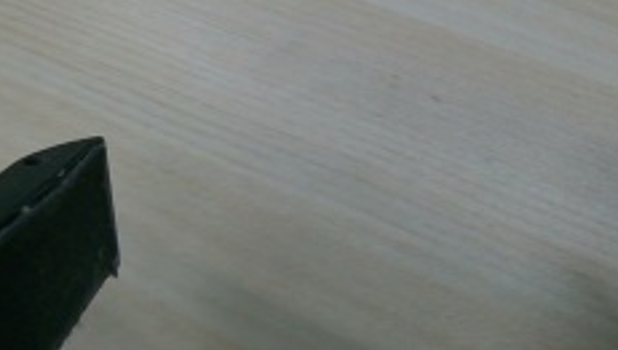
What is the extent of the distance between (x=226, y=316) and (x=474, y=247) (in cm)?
5.3

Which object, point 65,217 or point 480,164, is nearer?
point 65,217

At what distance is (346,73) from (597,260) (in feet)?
0.224

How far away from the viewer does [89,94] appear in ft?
0.466

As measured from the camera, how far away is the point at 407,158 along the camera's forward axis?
128mm

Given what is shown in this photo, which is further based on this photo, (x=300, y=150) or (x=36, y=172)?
(x=300, y=150)

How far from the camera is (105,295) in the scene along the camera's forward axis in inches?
4.94

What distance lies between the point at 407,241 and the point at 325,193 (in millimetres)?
20

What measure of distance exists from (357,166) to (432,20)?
44mm

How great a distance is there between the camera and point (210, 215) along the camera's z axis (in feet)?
0.423

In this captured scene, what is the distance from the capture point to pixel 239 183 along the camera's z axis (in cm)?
13.0

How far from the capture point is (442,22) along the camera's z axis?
0.140 metres

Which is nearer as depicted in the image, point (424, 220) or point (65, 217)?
point (65, 217)

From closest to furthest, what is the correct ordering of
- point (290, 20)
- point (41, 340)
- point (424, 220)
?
point (41, 340), point (424, 220), point (290, 20)

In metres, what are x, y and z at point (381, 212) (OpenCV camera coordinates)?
(0.016, 0.008, 0.124)

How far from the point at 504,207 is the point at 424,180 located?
1.8 cm

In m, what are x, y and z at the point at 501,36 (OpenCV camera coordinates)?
(0.047, -0.034, 0.138)

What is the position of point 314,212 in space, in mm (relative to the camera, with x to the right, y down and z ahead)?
(1, 8, 126)

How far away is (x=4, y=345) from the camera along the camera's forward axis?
6.7 centimetres

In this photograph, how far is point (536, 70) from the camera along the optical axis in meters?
0.134

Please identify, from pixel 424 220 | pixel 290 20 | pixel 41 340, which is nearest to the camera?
pixel 41 340

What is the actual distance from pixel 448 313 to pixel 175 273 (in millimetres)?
57

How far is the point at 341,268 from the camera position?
122mm
